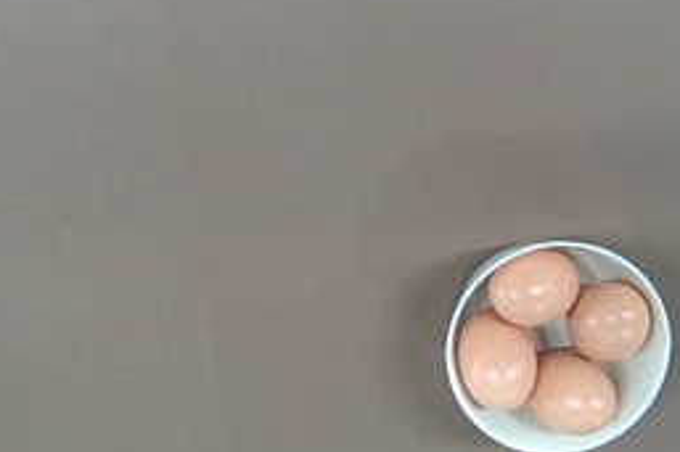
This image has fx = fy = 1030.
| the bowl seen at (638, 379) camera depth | 54.2 cm |
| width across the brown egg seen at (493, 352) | 4.1 cm |
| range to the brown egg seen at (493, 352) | 53.3 cm |
